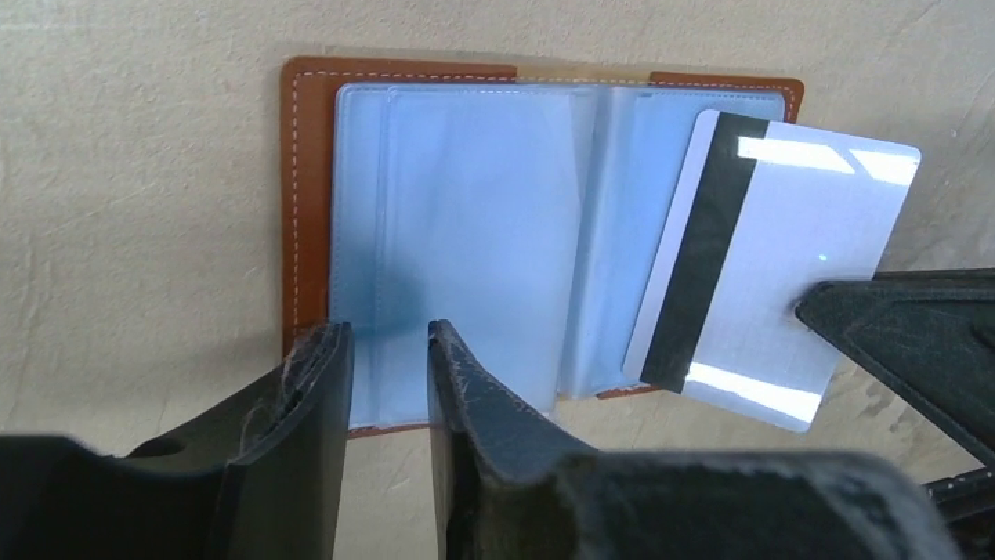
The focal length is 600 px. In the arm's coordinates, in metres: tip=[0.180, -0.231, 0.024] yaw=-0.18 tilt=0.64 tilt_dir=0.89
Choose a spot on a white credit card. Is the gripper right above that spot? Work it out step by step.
White credit card: at (791, 192)
Spot straight below the gripper: (377, 319)
Offset right in the picture ~ 0.110 m
Offset up in the picture ~ 0.031 m
Picture right, in the arm's axes = (cos(yaw), sin(yaw)) = (cos(-0.18), sin(-0.18)) = (0.984, -0.179)
Picture up, in the arm's axes = (-sin(yaw), cos(yaw)) = (0.179, 0.984)
Move = offset right * picture right + offset up * picture up = 0.110 * (0.984, -0.179) + 0.031 * (0.179, 0.984) = (0.114, 0.011) m
Goal = tip + move = (0.180, -0.231) + (0.114, 0.011) = (0.294, -0.220) m
Length of the move = sqrt(0.114**2 + 0.011**2) = 0.115 m
Lined up (within 0.02 m)? 0.115 >= 0.02, so no
